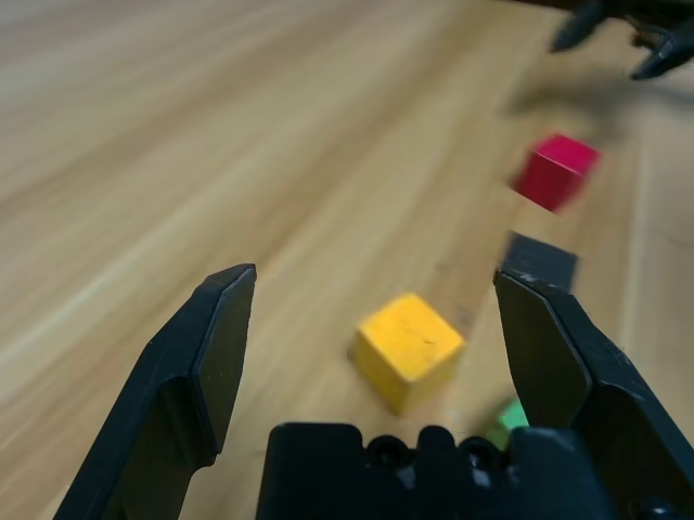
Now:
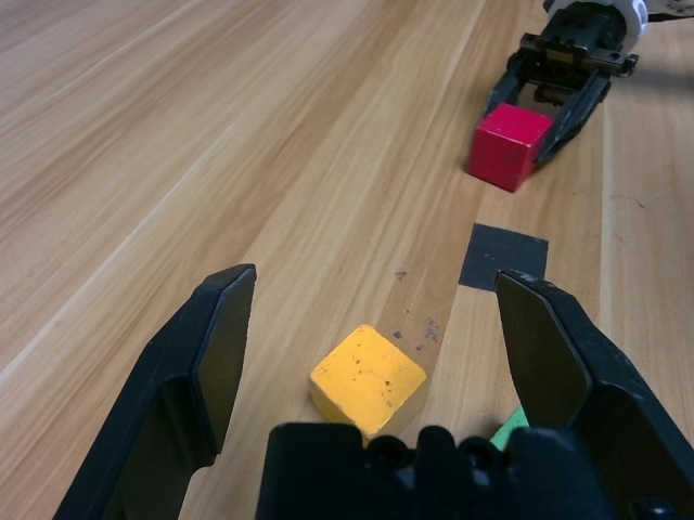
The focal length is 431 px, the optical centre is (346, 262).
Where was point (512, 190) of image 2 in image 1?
[551, 208]
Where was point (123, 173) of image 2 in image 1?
[193, 149]
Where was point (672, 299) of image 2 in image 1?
[693, 320]
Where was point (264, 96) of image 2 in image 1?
[326, 100]
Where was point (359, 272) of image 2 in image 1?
[402, 259]
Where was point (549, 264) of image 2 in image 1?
[577, 275]
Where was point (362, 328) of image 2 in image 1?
[408, 296]
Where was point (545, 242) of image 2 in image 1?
[575, 256]
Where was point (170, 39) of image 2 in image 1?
[244, 41]
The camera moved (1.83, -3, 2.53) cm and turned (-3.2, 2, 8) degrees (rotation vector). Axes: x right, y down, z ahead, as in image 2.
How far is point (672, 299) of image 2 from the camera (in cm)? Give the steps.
Match in image 1: (693, 320)
Lens distortion: small
Corrected for the turn = (693, 320) rotated by (3.2, -2, -8) degrees = (671, 248)
Parallax in y = 248 - 299 = -51 px
Pixels from centre = 248 - 262 = -14 px
Depth = (focal length · move down - pixels from centre · move ahead) / parallax = (431 · (-3) - (-14) · 2.53) / (-51) = (-1293 - (-35.42)) / (-51) = -1257.58 / (-51) = 24.7 cm
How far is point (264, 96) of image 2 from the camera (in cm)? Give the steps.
Match in image 1: (326, 100)
Lens distortion: small
Corrected for the turn = (326, 100) rotated by (3.2, -2, -8) degrees = (286, 77)
Parallax in x = 286 - 264 = 22 px
Pixels from centre = 286 - 346 = -60 px
Depth = (focal length · move right - pixels from centre · move ahead) / parallax = (431 · 1.83 - (-60) · 2.53) / 22 = (788.73 - (-151.8)) / 22 = 940.53 / 22 = 42.8 cm
